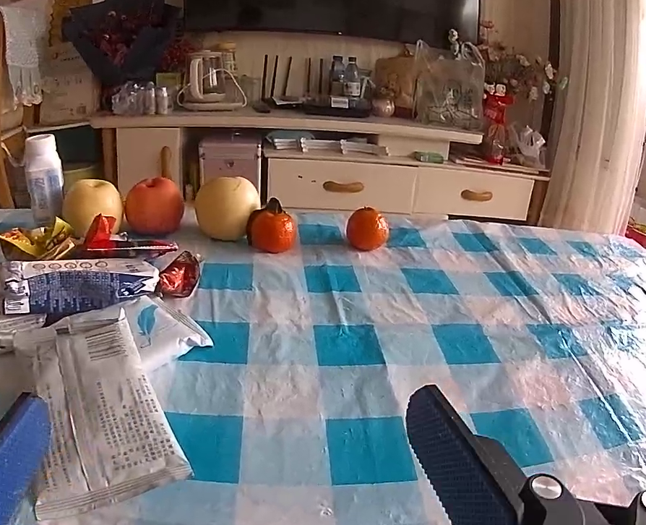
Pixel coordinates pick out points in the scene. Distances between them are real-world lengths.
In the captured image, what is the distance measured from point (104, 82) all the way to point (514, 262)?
5.020 feet

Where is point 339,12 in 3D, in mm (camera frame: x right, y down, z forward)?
(111, -980, 1561)

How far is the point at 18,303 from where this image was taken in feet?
0.923

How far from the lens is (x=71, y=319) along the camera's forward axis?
0.310 m

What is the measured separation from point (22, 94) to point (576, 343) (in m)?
1.657

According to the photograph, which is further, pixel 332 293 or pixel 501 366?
pixel 332 293

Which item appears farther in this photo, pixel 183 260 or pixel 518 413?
pixel 183 260

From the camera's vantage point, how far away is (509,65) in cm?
165.7

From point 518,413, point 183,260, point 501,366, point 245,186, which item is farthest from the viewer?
point 245,186

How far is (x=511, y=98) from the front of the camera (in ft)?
5.045

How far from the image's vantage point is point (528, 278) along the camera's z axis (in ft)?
1.694

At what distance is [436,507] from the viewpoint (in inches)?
9.16

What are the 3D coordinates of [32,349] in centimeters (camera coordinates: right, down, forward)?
(-20.2, 6.3, 26.0)

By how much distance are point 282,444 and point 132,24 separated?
1627mm

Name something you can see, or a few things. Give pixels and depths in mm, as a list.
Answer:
- upright white bottle [42,181]: 456 mm
- blue-and-white checked plastic-covered tabletop [305,377]: 330 mm
- long flat silver foil wrapper [107,420]: 231 mm

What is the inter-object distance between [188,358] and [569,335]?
374 millimetres

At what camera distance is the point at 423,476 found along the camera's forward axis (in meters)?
0.254

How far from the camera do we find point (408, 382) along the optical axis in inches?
13.16
